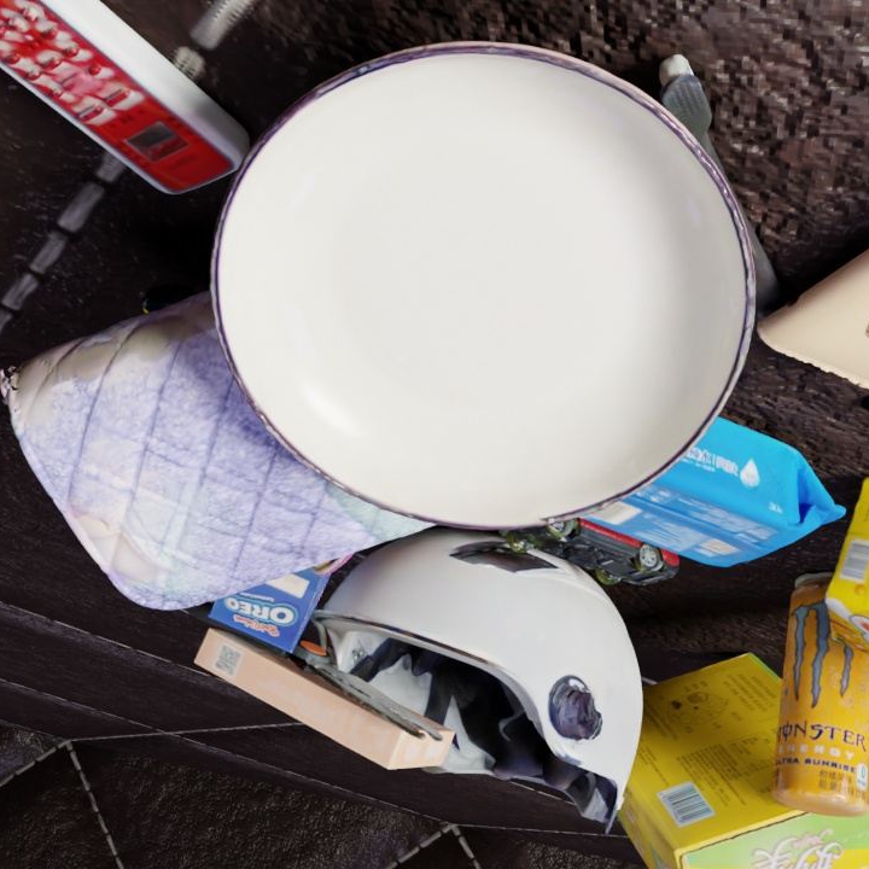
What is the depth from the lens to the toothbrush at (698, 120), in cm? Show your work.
Opposite edges: (666, 59), (774, 303)
Real span across the view ≈ 10.2 cm
Span in pixels = √((774 − 666)² + (303 − 59)²) = 267 px
Focal length ≈ 1110 px
Distance from the camera = focal length × real span ÷ span in pixels = 1110 × 10.2 ÷ 267 = 42.4 cm
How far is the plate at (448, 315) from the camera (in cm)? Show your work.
Opposite edges: (211, 284), (753, 284)
Real span across the view ≈ 19.9 cm
Span in pixels = 753 − 211 = 542 px
Distance from the camera = focal length × real span ÷ span in pixels = 1110 × 19.9 ÷ 542 = 40.8 cm
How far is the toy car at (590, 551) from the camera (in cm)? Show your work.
Opposite edges: (502, 533), (678, 567)
Real span across the view ≈ 11.2 cm
Span in pixels = √((678 − 502)² + (567 − 533)²) = 179 px
Distance from the camera = focal length × real span ÷ span in pixels = 1110 × 11.2 ÷ 179 = 69.5 cm
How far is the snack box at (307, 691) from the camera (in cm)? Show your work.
Opposite edges: (196, 653), (445, 760)
Real span across the view ≈ 17.5 cm
Span in pixels = √((445 − 196)² + (760 − 653)²) = 271 px
Distance from the camera = focal length × real span ÷ span in pixels = 1110 × 17.5 ÷ 271 = 71.7 cm
